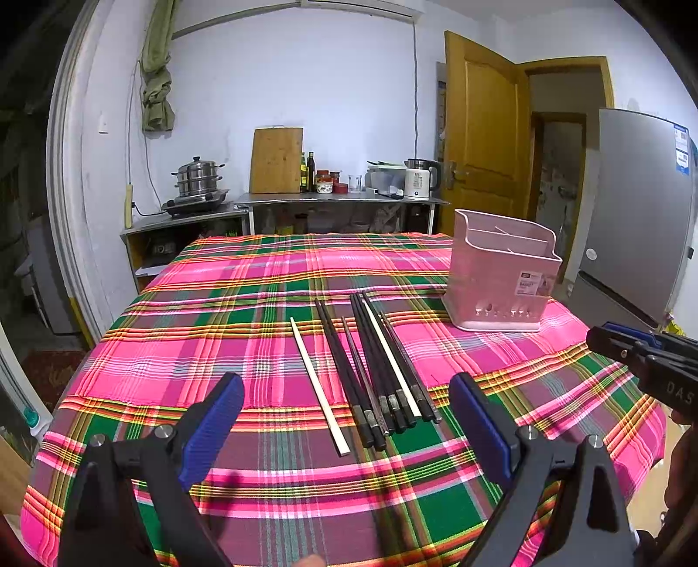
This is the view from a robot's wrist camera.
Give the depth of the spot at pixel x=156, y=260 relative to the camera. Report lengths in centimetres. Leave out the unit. 124.3
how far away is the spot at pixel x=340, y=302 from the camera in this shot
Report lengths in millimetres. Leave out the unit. 379
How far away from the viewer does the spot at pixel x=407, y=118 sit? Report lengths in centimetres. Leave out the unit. 154.5
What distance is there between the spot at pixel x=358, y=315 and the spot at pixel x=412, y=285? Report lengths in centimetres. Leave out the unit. 13.1
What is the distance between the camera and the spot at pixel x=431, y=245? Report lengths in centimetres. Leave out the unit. 66.0
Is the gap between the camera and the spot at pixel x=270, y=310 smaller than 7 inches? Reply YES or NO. NO
